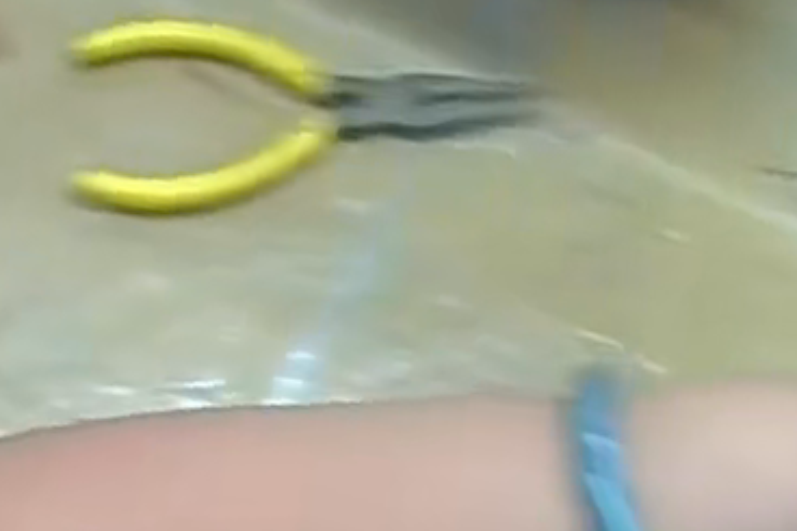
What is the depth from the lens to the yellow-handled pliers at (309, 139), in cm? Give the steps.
Edge pixels: (71, 195), (535, 95)
True size across the line of sight ~ 13.1 cm
Size in the image = sqrt((535 - 71)**2 + (195 - 95)**2) = 475 px
Focal length ~ 1520 px
Depth = focal length * true size / size in the image = 1520 * 13.1 / 475 = 41.9 cm
